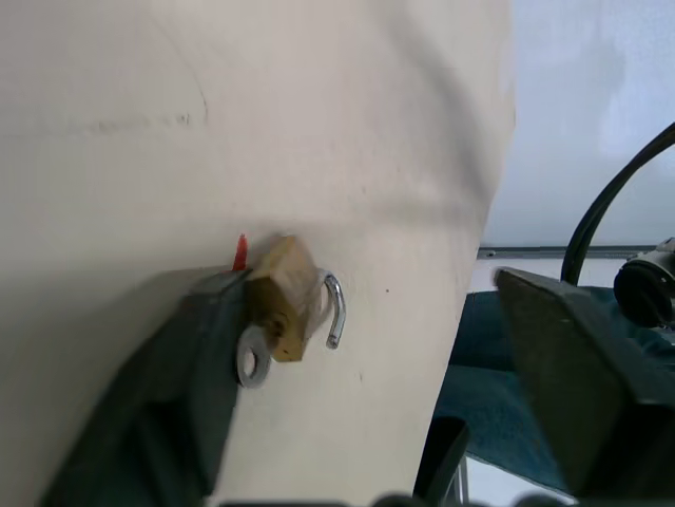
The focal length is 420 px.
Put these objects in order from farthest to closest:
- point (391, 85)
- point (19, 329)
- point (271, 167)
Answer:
point (391, 85) > point (271, 167) > point (19, 329)

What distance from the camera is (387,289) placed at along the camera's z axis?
0.176 metres

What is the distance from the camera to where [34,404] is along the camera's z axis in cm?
6.4

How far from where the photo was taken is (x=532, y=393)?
0.086 m

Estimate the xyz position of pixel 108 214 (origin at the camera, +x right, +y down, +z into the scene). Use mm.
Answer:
(-41, -7, 73)

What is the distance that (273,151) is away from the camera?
0.111 metres

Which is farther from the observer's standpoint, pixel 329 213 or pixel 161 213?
pixel 329 213

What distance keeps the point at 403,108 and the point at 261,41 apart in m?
0.101

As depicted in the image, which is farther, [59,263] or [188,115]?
[188,115]

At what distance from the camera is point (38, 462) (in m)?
0.064

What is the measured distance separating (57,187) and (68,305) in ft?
0.064

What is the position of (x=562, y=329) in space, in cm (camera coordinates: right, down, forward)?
(4.2, 1.4, 7.6)

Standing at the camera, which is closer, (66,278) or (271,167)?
(66,278)

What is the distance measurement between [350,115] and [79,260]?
0.106 meters

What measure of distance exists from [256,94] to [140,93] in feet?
0.109

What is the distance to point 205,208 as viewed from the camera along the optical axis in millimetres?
92

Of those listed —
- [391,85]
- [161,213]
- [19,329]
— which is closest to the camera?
[19,329]

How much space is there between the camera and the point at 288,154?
0.117 metres

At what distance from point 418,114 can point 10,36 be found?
178mm

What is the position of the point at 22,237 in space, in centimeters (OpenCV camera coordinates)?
(-4.8, -0.3, 6.2)

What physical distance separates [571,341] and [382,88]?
0.132 meters

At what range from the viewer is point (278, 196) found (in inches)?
4.47

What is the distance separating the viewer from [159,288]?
0.082 metres
